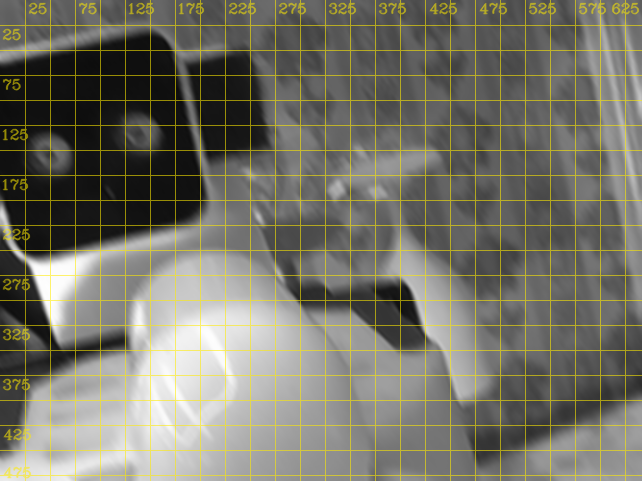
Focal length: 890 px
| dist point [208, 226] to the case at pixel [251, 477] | 11.7 centimeters. |
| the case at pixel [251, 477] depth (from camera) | 7.5 centimeters. |
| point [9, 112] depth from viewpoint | 16.6 centimeters. |
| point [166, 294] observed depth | 10.0 centimeters. |
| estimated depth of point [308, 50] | 81.8 centimeters. |
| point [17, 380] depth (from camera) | 15.2 centimeters. |
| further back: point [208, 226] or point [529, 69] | Point [529, 69]. |
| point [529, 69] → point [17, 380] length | 81.2 centimeters. |
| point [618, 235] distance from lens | 96.6 centimeters. |
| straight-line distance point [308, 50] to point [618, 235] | 39.7 centimeters. |
